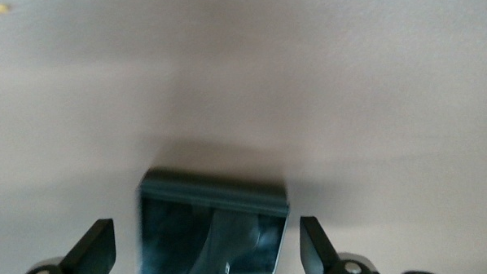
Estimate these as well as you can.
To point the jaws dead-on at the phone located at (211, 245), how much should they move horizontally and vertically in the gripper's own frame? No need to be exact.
To center the phone located at (211, 245) on the tool axis, the gripper moves 2mm right and 6mm down.
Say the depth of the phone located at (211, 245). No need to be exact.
The phone located at (211, 245) is at a depth of 153mm.
